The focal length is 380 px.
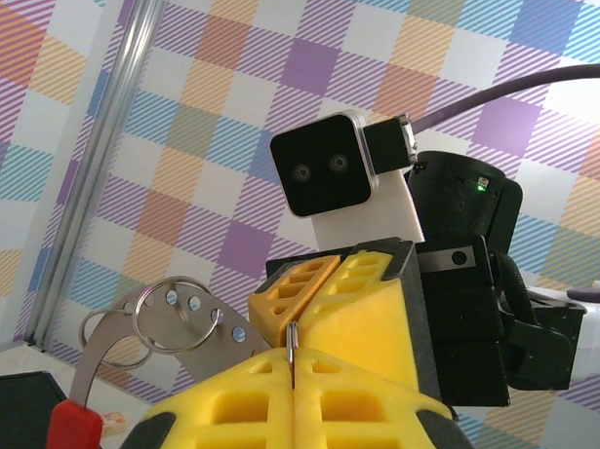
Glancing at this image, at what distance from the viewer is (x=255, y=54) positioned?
0.71 meters

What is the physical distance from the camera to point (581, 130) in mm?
637

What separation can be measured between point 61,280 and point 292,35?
64.2 centimetres

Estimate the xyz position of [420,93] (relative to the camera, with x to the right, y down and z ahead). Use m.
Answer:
(0.209, -0.227, 0.668)

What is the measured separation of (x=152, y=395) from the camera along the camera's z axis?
720 mm

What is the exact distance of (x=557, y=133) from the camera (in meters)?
0.64

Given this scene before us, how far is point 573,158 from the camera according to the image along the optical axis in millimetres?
638

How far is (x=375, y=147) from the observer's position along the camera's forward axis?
17.0 cm

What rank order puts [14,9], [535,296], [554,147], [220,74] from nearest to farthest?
[535,296] < [14,9] < [554,147] < [220,74]

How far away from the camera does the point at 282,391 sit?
2.76 inches

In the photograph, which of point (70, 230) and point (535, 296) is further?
point (70, 230)

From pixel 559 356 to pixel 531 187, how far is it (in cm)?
49.8

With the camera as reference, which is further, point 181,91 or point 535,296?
point 181,91

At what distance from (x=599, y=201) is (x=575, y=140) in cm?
10.6

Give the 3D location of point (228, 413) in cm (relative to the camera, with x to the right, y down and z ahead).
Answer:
(-1.4, 3.6, 7.3)

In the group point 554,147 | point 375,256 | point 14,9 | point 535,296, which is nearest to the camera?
point 375,256

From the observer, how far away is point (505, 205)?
0.790 ft

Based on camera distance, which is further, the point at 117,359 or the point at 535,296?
the point at 117,359

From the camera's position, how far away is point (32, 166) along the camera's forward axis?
621mm

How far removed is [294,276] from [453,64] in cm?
65.4

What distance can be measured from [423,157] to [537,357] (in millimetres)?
135

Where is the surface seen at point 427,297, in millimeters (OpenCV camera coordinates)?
(54, 31, 162)

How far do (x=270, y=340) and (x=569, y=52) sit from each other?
2.532ft
